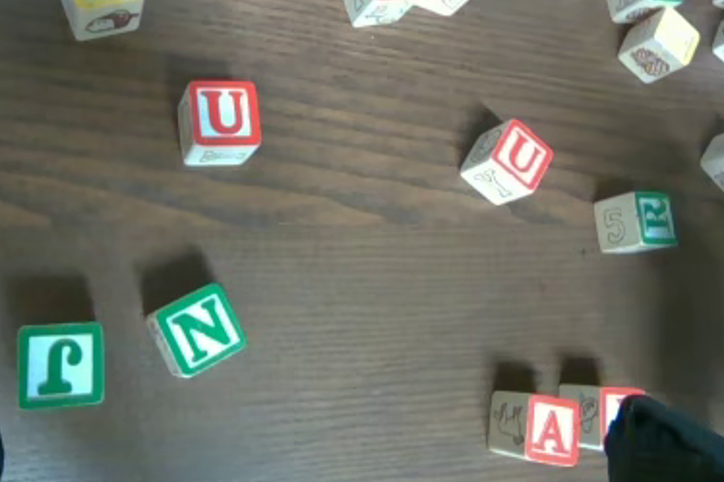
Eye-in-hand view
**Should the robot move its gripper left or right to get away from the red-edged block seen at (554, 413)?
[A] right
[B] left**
B

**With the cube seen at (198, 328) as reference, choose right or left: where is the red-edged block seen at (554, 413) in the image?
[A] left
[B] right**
B

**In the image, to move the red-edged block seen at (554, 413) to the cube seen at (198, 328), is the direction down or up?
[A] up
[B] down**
A

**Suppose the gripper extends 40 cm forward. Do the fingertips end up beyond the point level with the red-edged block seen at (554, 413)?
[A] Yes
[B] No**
A

